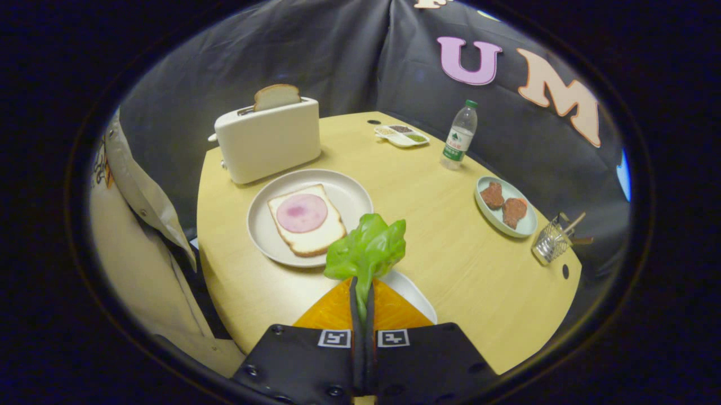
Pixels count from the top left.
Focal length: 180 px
* **camera-to-spot at pixel <488, 148> distance (mm):** 543
* **range the spot at pixel <449, 307> to the spot at pixel <245, 246> (mm):** 331
* **camera range to the spot at pixel <245, 246> (mm):** 247
